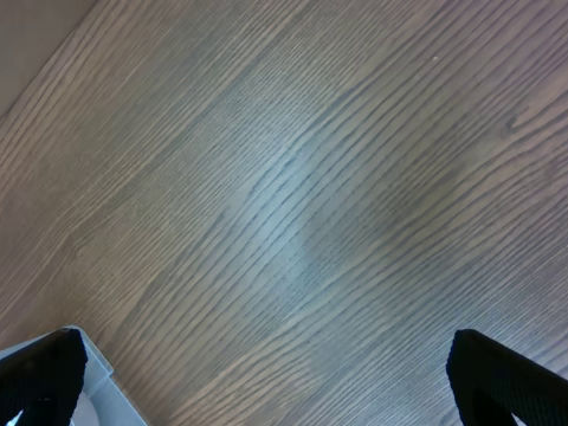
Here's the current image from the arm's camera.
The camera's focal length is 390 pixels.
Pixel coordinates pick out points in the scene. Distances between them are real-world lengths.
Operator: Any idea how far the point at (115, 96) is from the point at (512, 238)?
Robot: 40.9 cm
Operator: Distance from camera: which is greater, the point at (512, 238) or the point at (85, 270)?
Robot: the point at (85, 270)
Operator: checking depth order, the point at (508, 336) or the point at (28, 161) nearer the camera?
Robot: the point at (508, 336)
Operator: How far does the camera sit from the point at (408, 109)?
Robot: 35.4 cm
